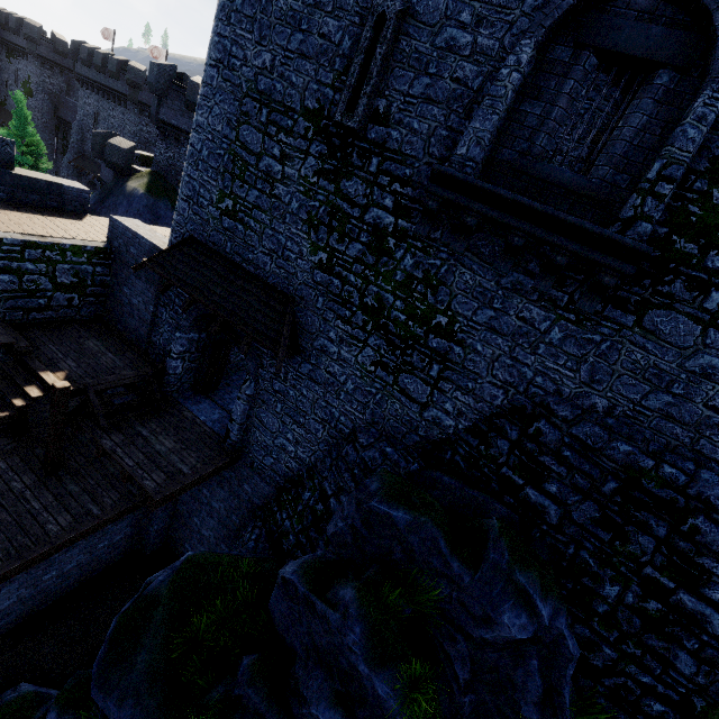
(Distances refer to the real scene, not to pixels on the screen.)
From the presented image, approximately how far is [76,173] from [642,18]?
56.2 meters

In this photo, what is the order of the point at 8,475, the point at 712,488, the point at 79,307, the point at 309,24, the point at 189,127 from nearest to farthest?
the point at 712,488, the point at 309,24, the point at 8,475, the point at 79,307, the point at 189,127

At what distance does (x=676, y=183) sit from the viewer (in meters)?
5.96

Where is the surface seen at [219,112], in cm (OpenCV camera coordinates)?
(-387, -683, 995)

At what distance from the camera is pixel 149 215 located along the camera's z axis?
25.0 metres

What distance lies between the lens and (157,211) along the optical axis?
25219 mm

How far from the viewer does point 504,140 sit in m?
7.39

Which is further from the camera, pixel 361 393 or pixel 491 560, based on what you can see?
pixel 361 393

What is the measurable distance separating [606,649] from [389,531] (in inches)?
187

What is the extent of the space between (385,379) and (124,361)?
9.18 metres

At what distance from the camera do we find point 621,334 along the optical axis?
676cm

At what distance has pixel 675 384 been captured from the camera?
21.4ft

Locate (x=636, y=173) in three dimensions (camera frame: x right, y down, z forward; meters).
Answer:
(5.06, -3.39, 6.56)

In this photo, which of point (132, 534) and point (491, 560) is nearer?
point (491, 560)

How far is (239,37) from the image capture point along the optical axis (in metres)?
9.27

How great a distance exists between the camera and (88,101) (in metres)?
40.7

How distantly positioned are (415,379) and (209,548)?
10671 millimetres

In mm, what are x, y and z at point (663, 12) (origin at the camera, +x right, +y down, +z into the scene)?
(5115, -5833, 6051)

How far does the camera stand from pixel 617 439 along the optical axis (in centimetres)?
688

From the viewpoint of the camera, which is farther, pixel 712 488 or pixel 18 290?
pixel 18 290

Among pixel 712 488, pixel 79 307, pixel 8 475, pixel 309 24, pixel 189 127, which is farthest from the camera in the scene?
pixel 189 127

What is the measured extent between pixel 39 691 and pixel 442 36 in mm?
17914

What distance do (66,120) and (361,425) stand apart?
63196 millimetres
